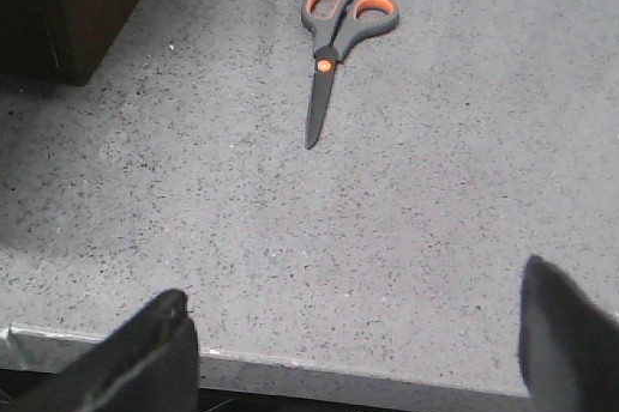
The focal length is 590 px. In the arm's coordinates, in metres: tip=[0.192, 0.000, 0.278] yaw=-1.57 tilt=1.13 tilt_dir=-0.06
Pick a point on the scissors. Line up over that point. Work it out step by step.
Scissors: at (336, 30)
Where the gripper would land: below the image
Error right in the image ≈ 0.002 m
Error up in the image ≈ 0.344 m
Image right, in the arm's axes = (cos(yaw), sin(yaw)) = (cos(-1.57), sin(-1.57)) = (0.001, -1.000)
Image up, in the arm's axes = (-sin(yaw), cos(yaw)) = (1.000, 0.001)
Move = error right · image right + error up · image up = 0.002 · (0.001, -1.000) + 0.344 · (1.000, 0.001) = (0.344, -0.002) m
New position = tip + move = (0.192, 0.000) + (0.344, -0.002) = (0.536, -0.002) m
Length of the move = √(0.344² + (-0.002)²) = 0.344 m
Lined up before moving (within 0.02 m)? 0.344 ≥ 0.02, so no
